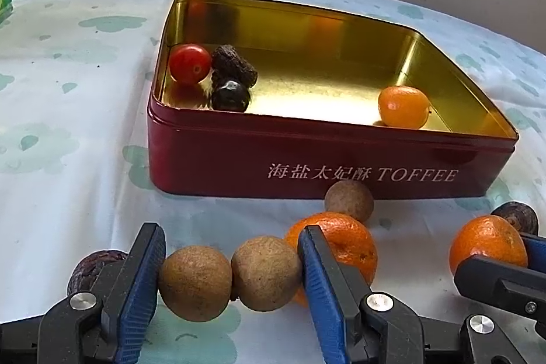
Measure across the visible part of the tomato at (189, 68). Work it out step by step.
True span ≈ 2.8 cm
Edge pixels: (189, 44), (189, 83)
Apparent span = 83 - 44 = 39 px
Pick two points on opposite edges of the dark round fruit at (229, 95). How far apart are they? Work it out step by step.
True span ≈ 2.5 cm
Edge pixels: (211, 94), (250, 97)
Apparent span = sqrt((250 - 211)^2 + (97 - 94)^2) = 39 px
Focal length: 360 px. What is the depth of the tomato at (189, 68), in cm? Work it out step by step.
Distance = focal length * true span / apparent span = 360 * 2.8 / 39 = 25.8 cm
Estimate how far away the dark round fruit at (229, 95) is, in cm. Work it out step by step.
Distance = focal length * true span / apparent span = 360 * 2.5 / 39 = 23.1 cm
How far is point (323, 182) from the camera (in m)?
0.183
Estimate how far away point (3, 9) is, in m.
0.326
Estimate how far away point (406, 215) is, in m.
0.189
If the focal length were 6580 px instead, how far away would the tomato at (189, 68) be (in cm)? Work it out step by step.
Distance = focal length * true span / apparent span = 6580 * 2.8 / 39 = 472.4 cm
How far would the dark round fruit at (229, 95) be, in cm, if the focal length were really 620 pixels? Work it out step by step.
Distance = focal length * true span / apparent span = 620 * 2.5 / 39 = 39.7 cm
